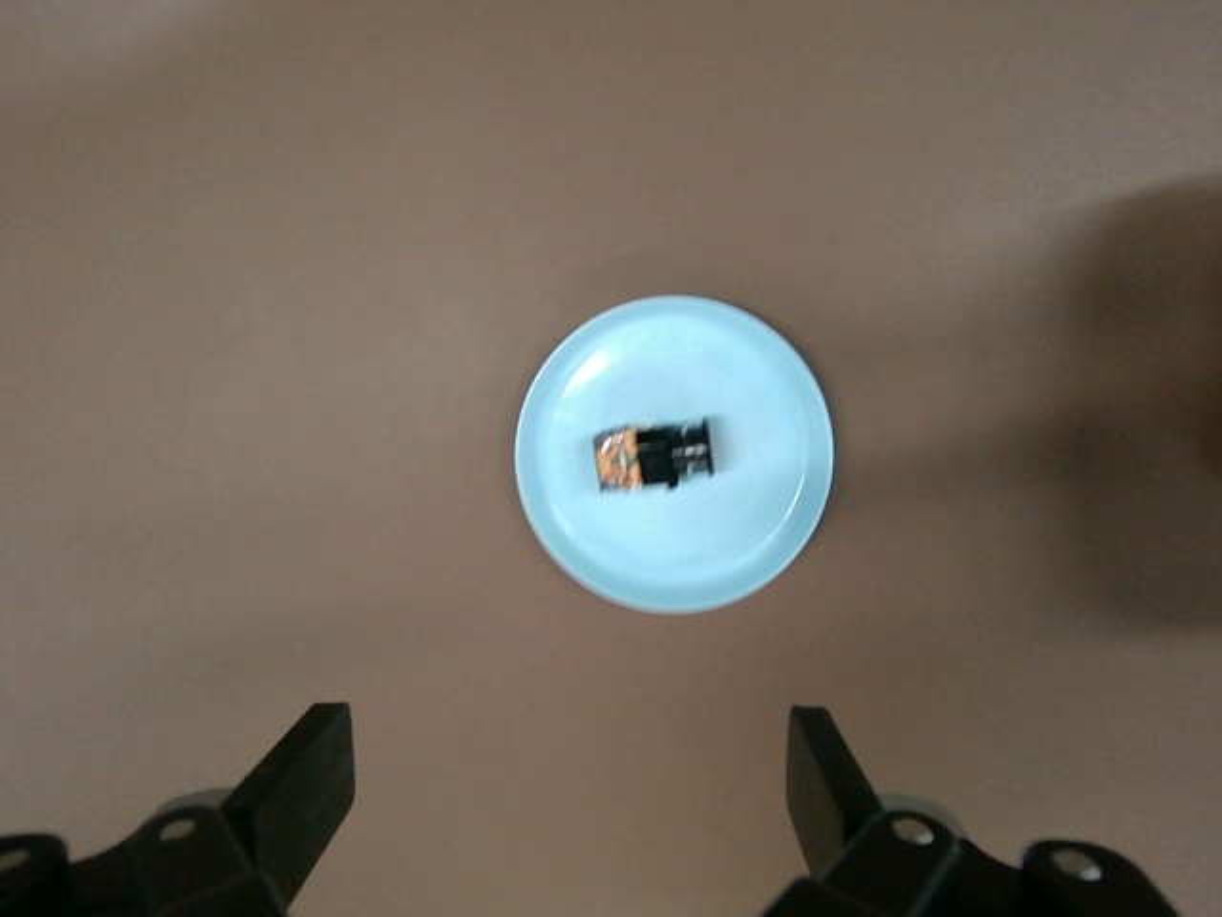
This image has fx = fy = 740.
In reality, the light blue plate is 185 millimetres wide.
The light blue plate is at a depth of 453 millimetres.
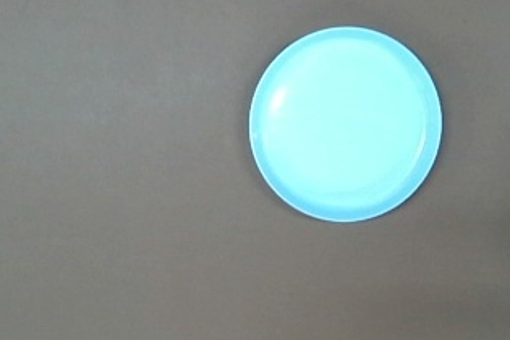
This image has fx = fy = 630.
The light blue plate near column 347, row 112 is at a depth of 613 millimetres.
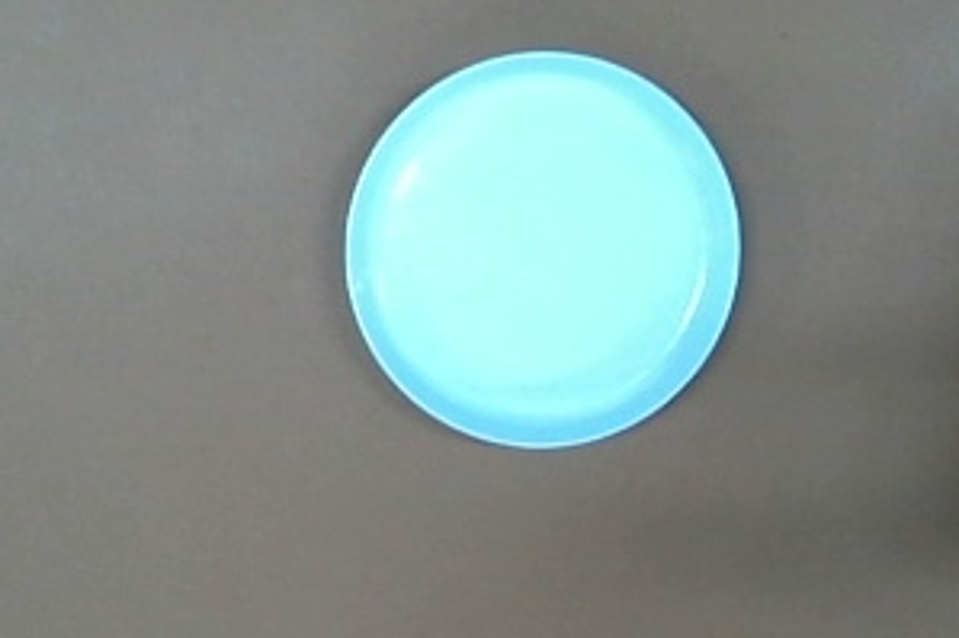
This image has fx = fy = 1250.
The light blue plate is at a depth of 594 millimetres.
